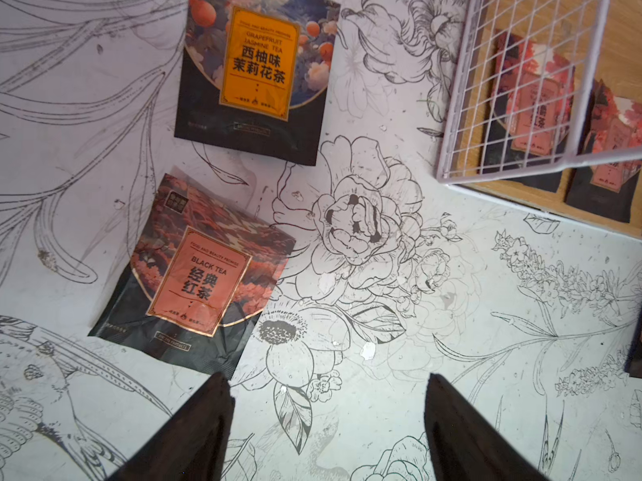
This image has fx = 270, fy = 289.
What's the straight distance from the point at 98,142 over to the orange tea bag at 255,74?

About 86 mm apart.

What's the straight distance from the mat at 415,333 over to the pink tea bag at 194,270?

About 155 mm apart.

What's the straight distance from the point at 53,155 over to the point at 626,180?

About 394 mm apart.

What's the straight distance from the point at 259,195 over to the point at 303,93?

About 61 mm apart.

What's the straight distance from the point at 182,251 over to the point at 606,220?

About 319 mm apart.

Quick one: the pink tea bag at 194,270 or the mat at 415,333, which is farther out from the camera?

I'd go with the mat.

